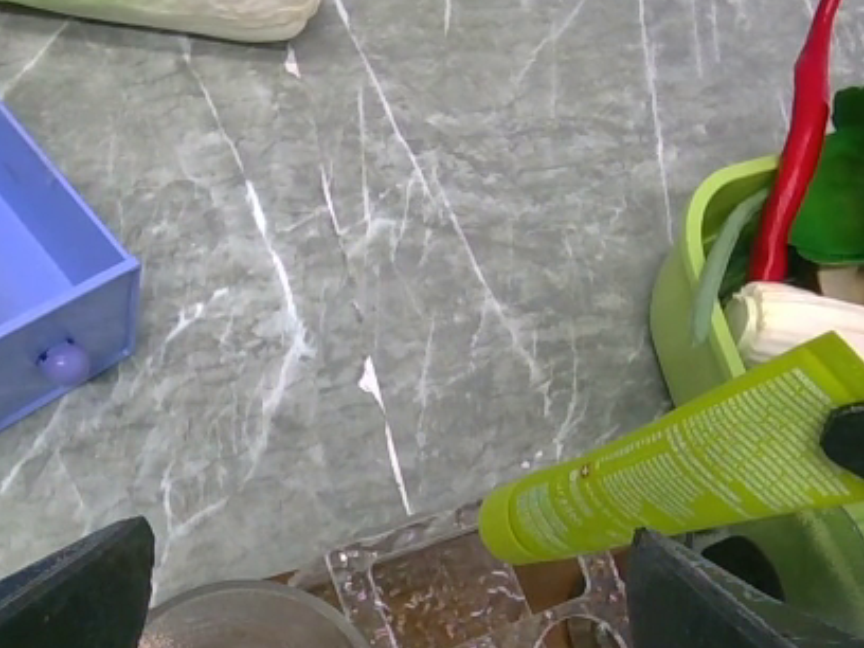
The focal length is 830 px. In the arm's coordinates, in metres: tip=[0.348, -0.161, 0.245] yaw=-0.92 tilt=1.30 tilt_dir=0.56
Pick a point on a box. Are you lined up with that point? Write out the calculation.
Box: at (22, 286)
Going straight down, the gripper lands at: (275, 645)
Gap right in the picture ≈ -0.112 m
Gap up in the picture ≈ 0.167 m
Picture right, in the arm's axes = (cos(yaw), sin(yaw)) = (cos(-0.92), sin(-0.92)) = (0.606, -0.796)
Picture up, in the arm's axes = (-sin(yaw), cos(yaw)) = (0.796, 0.606)
Move = gap right · picture right + gap up · picture up = -0.112 · (0.606, -0.796) + 0.167 · (0.796, 0.606) = (0.065, 0.190) m
Goal = tip + move = (0.348, -0.161) + (0.065, 0.190) = (0.413, 0.029) m
Distance to move = √(0.065² + 0.190²) = 0.201 m
Lined up (within 0.02 m)? 0.201 ≥ 0.02, so no
